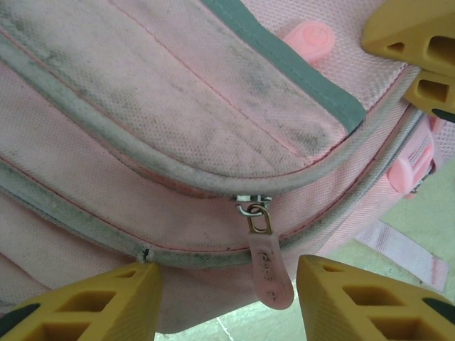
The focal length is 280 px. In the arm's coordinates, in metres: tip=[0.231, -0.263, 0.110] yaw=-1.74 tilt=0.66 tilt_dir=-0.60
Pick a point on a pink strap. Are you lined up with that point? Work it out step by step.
Pink strap: at (381, 237)
Where the gripper would land if lowered straight down: (226, 269)
Gap right in the picture: about 0.164 m
Gap up in the picture: about -0.002 m
Picture right, in the arm's axes = (cos(yaw), sin(yaw)) = (cos(-1.74), sin(-1.74)) = (-0.168, -0.986)
Picture up, in the arm's axes = (-sin(yaw), cos(yaw)) = (0.986, -0.168)
Move = gap right * picture right + gap up * picture up = 0.164 * (-0.168, -0.986) + (-0.002) * (0.986, -0.168) = (-0.030, -0.161) m
Target = tip + move = (0.231, -0.263) + (-0.030, -0.161) = (0.201, -0.424) m
Distance to move = sqrt((-0.030)^2 + (-0.161)^2) = 0.164 m
Lined up (within 0.02 m)? 0.164 >= 0.02, so no
